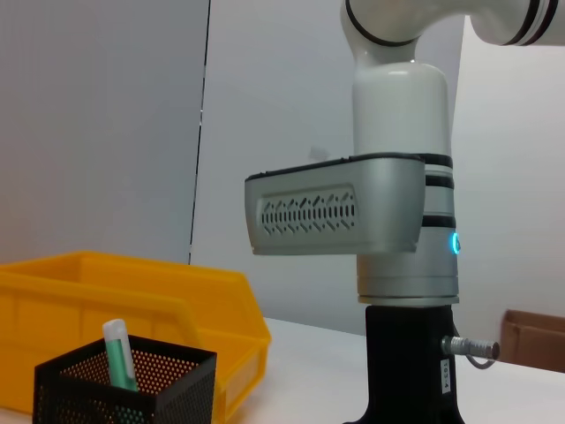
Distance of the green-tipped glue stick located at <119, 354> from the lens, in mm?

323

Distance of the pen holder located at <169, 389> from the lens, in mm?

270

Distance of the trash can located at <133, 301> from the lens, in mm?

412

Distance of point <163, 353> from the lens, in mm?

336

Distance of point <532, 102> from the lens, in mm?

2625

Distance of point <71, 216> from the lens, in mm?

622

